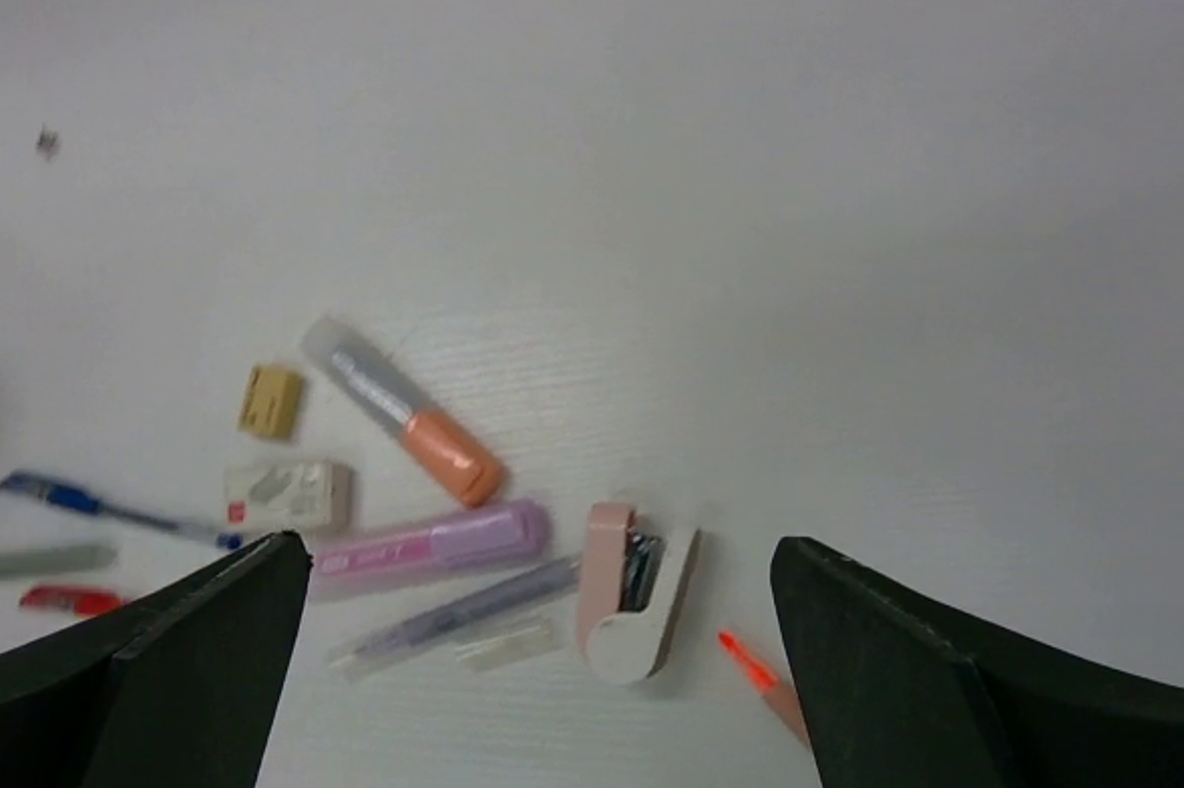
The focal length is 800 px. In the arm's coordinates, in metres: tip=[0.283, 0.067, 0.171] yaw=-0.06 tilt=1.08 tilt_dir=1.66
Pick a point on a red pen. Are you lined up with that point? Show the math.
Red pen: at (79, 600)
Going straight down, the gripper lands at: (651, 579)
Gap right in the picture: about -0.277 m
Gap up in the picture: about -0.006 m
Picture right, in the arm's axes = (cos(yaw), sin(yaw)) = (cos(-0.06), sin(-0.06)) = (0.998, -0.060)
Picture up, in the arm's axes = (-sin(yaw), cos(yaw)) = (0.060, 0.998)
Move = gap right * picture right + gap up * picture up = -0.277 * (0.998, -0.060) + (-0.006) * (0.060, 0.998) = (-0.277, 0.011) m
Goal = tip + move = (0.283, 0.067) + (-0.277, 0.011) = (0.006, 0.078) m
Distance to move = sqrt((-0.277)^2 + 0.011^2) = 0.277 m
Lined up (within 0.02 m)? 0.277 >= 0.02, so no
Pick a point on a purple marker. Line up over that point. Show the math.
Purple marker: at (493, 535)
Going straight down, the gripper lands at: (651, 579)
Gap right in the picture: about -0.063 m
Gap up in the picture: about 0.019 m
Picture right, in the arm's axes = (cos(yaw), sin(yaw)) = (cos(-0.06), sin(-0.06)) = (0.998, -0.060)
Picture up, in the arm's axes = (-sin(yaw), cos(yaw)) = (0.060, 0.998)
Move = gap right * picture right + gap up * picture up = -0.063 * (0.998, -0.060) + 0.019 * (0.060, 0.998) = (-0.062, 0.023) m
Goal = tip + move = (0.283, 0.067) + (-0.062, 0.023) = (0.221, 0.090) m
Distance to move = sqrt((-0.062)^2 + 0.023^2) = 0.066 m
Lined up to begin with (within 0.02 m)? 0.066 >= 0.02, so no
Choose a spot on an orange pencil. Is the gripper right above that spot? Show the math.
Orange pencil: at (778, 696)
Going straight down, the gripper lands at: (651, 579)
Gap right in the picture: about 0.043 m
Gap up in the picture: about -0.042 m
Picture right, in the arm's axes = (cos(yaw), sin(yaw)) = (cos(-0.06), sin(-0.06)) = (0.998, -0.060)
Picture up, in the arm's axes = (-sin(yaw), cos(yaw)) = (0.060, 0.998)
Move = gap right * picture right + gap up * picture up = 0.043 * (0.998, -0.060) + (-0.042) * (0.060, 0.998) = (0.040, -0.044) m
Goal = tip + move = (0.283, 0.067) + (0.040, -0.044) = (0.323, 0.023) m
Distance to move = sqrt(0.040^2 + (-0.044)^2) = 0.059 m
Lined up (within 0.02 m)? 0.059 >= 0.02, so no
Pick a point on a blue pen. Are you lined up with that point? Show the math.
Blue pen: at (55, 493)
Going straight down, the gripper lands at: (651, 579)
Gap right in the picture: about -0.298 m
Gap up in the picture: about 0.046 m
Picture right, in the arm's axes = (cos(yaw), sin(yaw)) = (cos(-0.06), sin(-0.06)) = (0.998, -0.060)
Picture up, in the arm's axes = (-sin(yaw), cos(yaw)) = (0.060, 0.998)
Move = gap right * picture right + gap up * picture up = -0.298 * (0.998, -0.060) + 0.046 * (0.060, 0.998) = (-0.295, 0.064) m
Goal = tip + move = (0.283, 0.067) + (-0.295, 0.064) = (-0.012, 0.131) m
Distance to move = sqrt((-0.295)^2 + 0.064^2) = 0.302 m
Lined up (within 0.02 m)? 0.302 >= 0.02, so no
